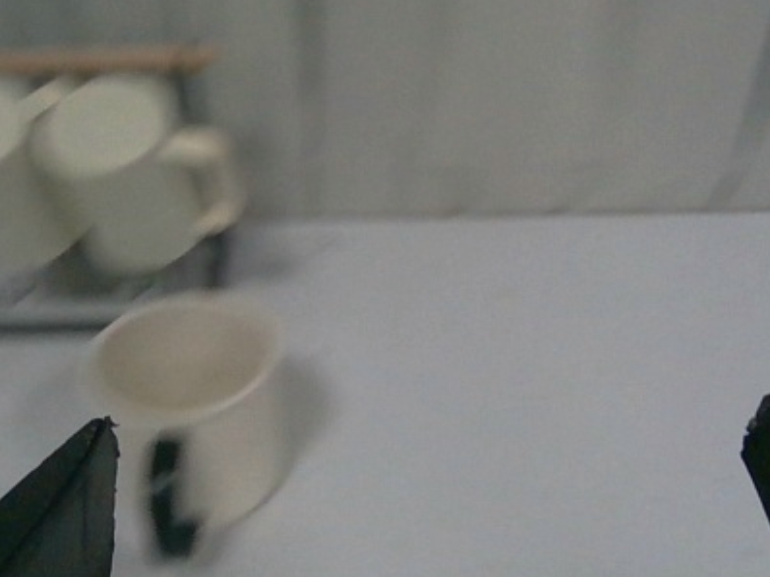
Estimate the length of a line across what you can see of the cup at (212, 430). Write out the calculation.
Real span ≈ 12.0 cm
Edge pixels: (155, 302), (249, 510)
Span in the image = √((249 - 155)² + (510 - 302)²) = 228 px
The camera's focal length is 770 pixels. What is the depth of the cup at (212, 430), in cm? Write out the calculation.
Depth = focal length · real span / span in the image = 770 · 12.0 / 228 = 40.5 cm
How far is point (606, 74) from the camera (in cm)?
55.9
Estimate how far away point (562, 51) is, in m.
0.55
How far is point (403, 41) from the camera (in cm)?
53.7
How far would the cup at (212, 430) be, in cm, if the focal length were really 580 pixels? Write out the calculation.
Depth = focal length · real span / span in the image = 580 · 12.0 / 228 = 30.5 cm
